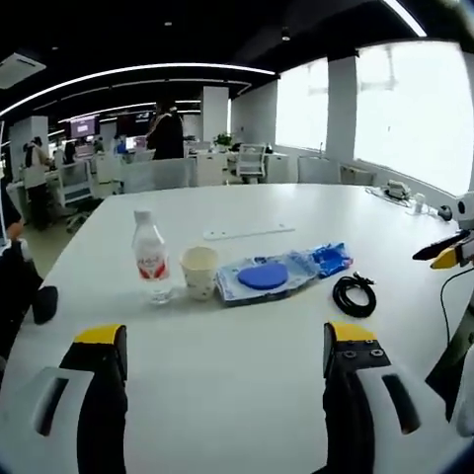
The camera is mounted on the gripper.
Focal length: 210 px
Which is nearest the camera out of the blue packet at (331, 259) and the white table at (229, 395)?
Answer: the white table
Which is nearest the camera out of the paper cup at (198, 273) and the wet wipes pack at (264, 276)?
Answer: the paper cup
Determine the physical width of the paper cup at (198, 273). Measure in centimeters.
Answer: 5.5 centimeters
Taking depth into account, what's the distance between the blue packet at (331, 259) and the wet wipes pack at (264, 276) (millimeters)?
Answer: 197 millimeters
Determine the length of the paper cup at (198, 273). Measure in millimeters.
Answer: 97 millimeters
